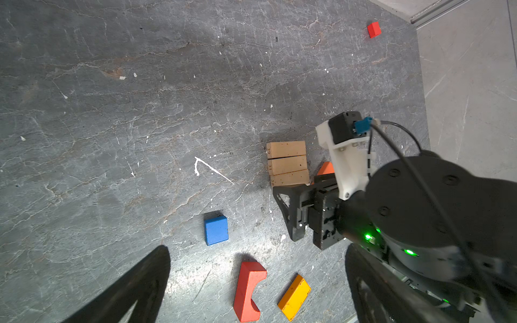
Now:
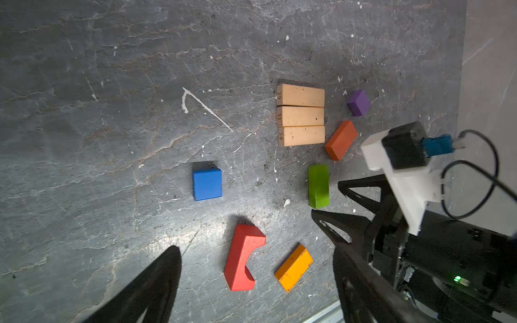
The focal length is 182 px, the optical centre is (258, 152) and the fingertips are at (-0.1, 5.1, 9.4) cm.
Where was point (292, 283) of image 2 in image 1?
[294, 312]
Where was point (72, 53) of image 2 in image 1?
[118, 146]
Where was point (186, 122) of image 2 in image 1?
[198, 183]
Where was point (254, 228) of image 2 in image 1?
[256, 263]
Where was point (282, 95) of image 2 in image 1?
[271, 151]
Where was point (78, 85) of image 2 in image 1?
[122, 168]
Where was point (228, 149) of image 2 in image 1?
[231, 199]
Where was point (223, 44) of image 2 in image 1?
[223, 120]
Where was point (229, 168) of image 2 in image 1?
[232, 214]
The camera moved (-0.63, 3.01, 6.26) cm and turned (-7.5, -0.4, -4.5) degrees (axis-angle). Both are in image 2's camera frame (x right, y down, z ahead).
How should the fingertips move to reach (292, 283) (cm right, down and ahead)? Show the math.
Same point in image 1: (294, 312)
Lens distortion: small, but non-square pixels can throw off triangulation
Depth by eye ≈ 26.6 cm
Right of the camera ≈ 5.0 cm
Down from the camera ≈ 18.0 cm
From the fingertips = (right, down, depth) - fingertips = (5.0, 18.0, 26.6) - (-0.1, 5.1, 9.4) = (5.1, 12.9, 17.2) cm
Between the fingers? no
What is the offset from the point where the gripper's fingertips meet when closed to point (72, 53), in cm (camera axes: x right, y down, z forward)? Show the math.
Same point in image 1: (118, 146)
Lens distortion: small, but non-square pixels can throw off triangulation
Depth by eye ≈ 15.3 cm
Right of the camera ≈ -15.8 cm
Down from the camera ≈ -7.9 cm
From the fingertips = (right, down, depth) - fingertips = (-15.8, -7.9, 15.3) - (-0.1, 5.1, 9.4) = (-15.7, -13.0, 5.9) cm
Between the fingers? no
